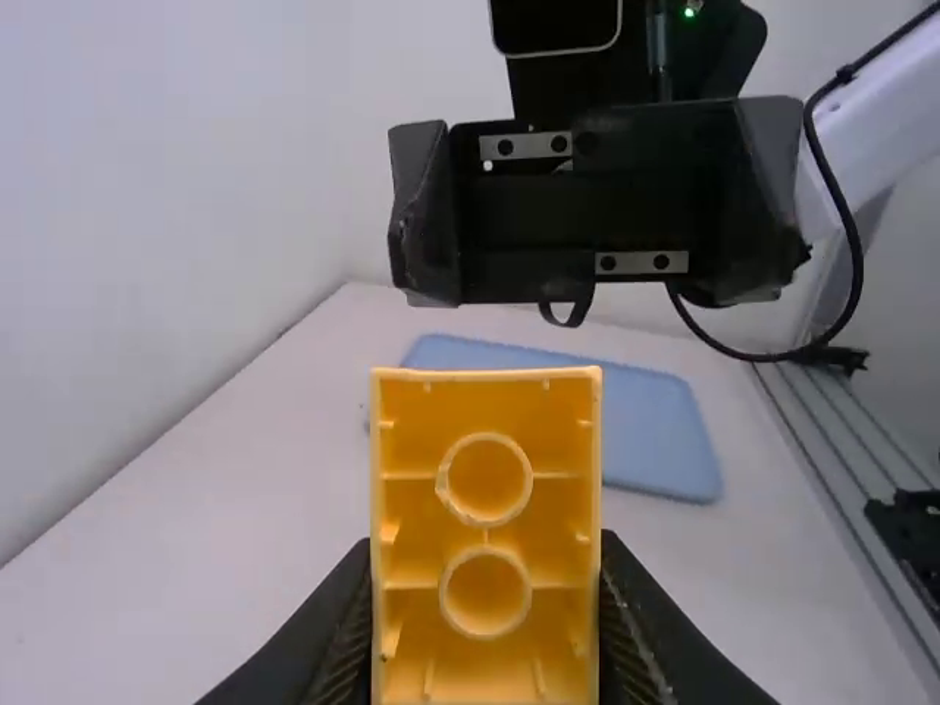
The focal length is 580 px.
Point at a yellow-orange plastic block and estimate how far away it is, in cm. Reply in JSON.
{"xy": [558, 507], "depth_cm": 8.2}
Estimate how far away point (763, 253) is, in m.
0.138
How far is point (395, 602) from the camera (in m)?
0.081
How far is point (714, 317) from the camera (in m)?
0.963
